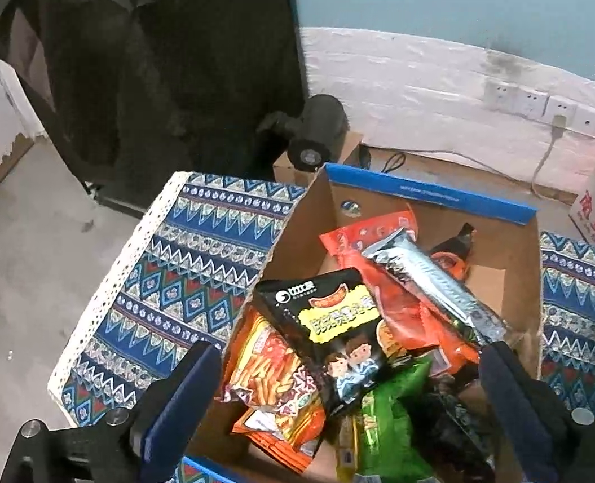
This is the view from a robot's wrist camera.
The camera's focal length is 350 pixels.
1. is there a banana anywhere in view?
No, there's no banana in view.
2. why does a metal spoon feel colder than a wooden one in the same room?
Metal conducts heat away from your hand faster than wood does.
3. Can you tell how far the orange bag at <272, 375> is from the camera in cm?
approx. 23.4 cm
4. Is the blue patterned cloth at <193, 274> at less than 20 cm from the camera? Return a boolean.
false
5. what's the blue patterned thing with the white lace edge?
It looks like a tablecloth.
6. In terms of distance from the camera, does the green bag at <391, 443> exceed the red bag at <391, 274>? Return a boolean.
false
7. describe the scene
An open cardboard box of colorful snack packets sits on a blue patterned cloth, with dark gripper fingers at the bottom corners and a white brick wall with outlets behind.
